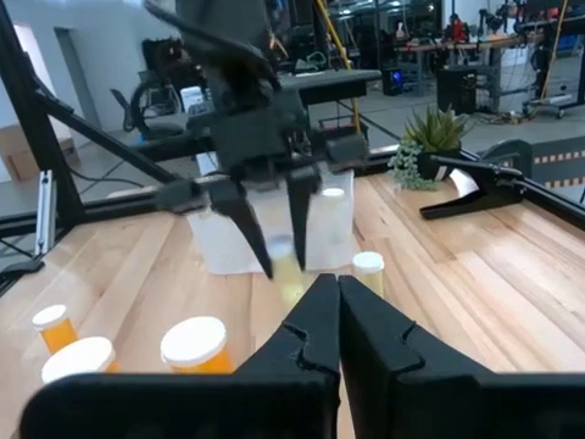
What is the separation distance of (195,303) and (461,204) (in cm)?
37.6

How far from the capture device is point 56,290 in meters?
0.513

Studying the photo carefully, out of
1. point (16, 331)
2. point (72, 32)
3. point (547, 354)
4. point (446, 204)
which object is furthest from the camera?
point (72, 32)

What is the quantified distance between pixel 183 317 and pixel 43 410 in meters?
0.400

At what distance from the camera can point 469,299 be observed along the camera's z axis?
371 millimetres

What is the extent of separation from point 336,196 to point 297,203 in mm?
161

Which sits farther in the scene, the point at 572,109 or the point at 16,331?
the point at 572,109

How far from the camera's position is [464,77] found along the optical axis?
4.489m

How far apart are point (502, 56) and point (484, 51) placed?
205 millimetres

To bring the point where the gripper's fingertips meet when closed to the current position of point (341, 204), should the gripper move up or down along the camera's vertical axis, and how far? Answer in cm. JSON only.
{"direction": "up", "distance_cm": 3.6}

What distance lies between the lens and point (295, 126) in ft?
0.993

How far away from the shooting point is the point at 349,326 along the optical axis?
8.6cm

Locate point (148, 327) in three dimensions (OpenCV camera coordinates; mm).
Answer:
(-149, 111, 409)

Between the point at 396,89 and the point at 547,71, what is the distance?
5.414 feet

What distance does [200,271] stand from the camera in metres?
0.502

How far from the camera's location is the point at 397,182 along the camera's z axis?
678mm

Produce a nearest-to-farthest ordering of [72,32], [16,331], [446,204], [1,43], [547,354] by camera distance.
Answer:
[547,354]
[16,331]
[446,204]
[1,43]
[72,32]

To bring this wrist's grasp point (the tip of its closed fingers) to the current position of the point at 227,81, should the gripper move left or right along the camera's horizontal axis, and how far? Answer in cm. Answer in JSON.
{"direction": "left", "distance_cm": 6.1}

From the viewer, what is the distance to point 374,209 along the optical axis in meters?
0.594

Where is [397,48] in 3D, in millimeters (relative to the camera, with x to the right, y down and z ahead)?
(1270, -2055, 4688)

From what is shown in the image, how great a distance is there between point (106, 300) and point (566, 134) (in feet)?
14.141

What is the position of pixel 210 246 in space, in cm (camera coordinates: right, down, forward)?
(-9.6, 3.2, 46.7)

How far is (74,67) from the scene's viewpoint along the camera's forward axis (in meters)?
4.422

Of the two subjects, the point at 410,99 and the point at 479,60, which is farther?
the point at 410,99

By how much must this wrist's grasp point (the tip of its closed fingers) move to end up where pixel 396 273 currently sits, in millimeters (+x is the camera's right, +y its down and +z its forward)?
(101, 40, 320)

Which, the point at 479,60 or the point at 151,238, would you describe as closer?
the point at 151,238

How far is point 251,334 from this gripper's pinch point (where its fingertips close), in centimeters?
28.4
